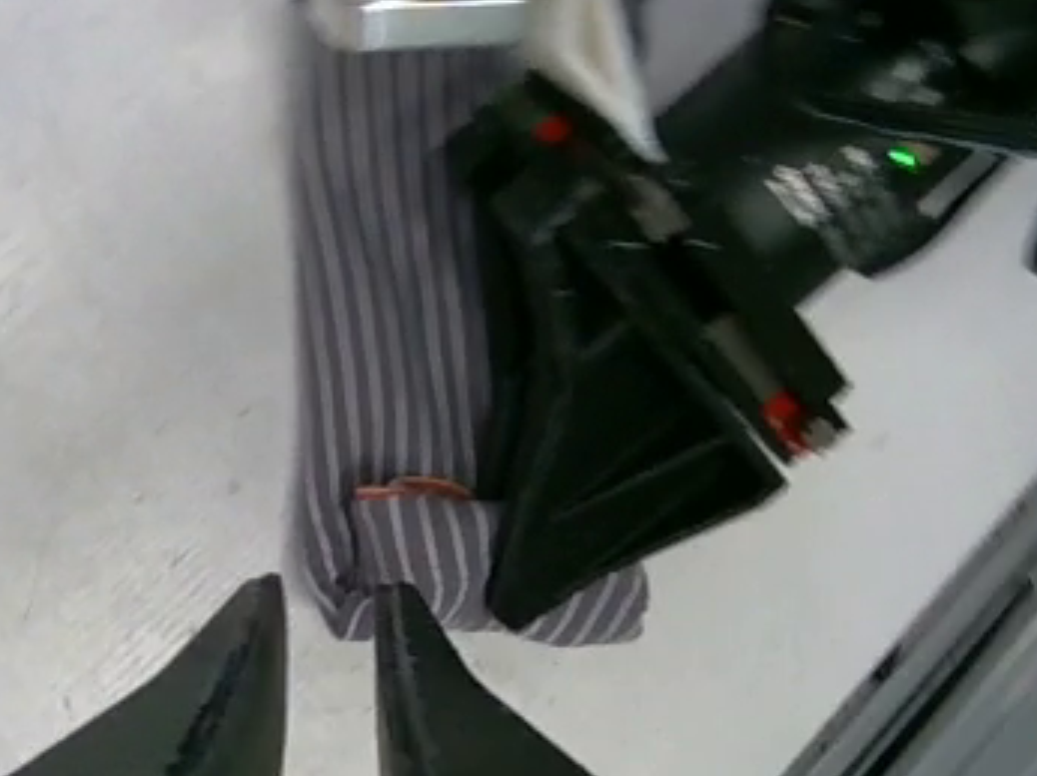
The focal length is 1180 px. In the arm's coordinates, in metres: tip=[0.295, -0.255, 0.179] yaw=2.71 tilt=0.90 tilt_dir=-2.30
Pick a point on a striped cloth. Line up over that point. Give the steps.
Striped cloth: pixel (391, 340)
Spot straight below the gripper: (142, 508)
Error right in the image ≈ 0.068 m
Error up in the image ≈ 0.044 m
Image right, in the arm's axes = (cos(yaw), sin(yaw)) = (cos(2.71), sin(2.71)) = (-0.908, 0.418)
Image up, in the arm's axes = (-sin(yaw), cos(yaw)) = (-0.418, -0.908)
Move = error right × image right + error up × image up = 0.068 × (-0.908, 0.418) + 0.044 × (-0.418, -0.908) = (-0.080, -0.012) m
New position = tip + move = (0.295, -0.255) + (-0.080, -0.012) = (0.215, -0.267) m
Distance to move = √((-0.080)² + (-0.012)²) = 0.081 m
Lined up to begin with (within 0.02 m)? 0.081 ≥ 0.02, so no
